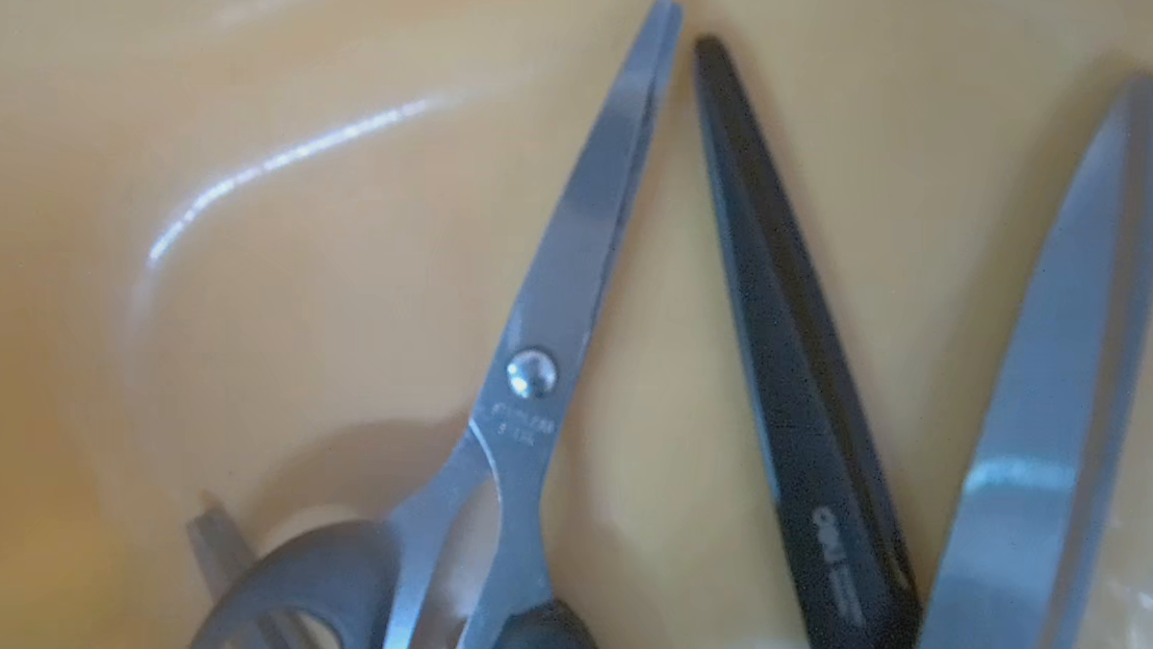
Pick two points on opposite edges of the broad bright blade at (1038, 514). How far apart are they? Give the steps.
Real size ≈ 1.6 cm
Endpoints: (962, 493), (1100, 532)
Apparent size = √((1100 − 962)² + (532 − 493)²) = 143 px
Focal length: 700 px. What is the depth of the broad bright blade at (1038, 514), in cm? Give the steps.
Depth = focal length × real size / apparent size = 700 × 1.6 / 143 = 7.8 cm
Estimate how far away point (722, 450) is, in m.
0.091
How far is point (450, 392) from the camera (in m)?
0.094
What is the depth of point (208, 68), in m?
0.089
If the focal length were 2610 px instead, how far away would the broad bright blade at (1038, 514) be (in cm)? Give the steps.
Depth = focal length × real size / apparent size = 2610 × 1.6 / 143 = 29.2 cm
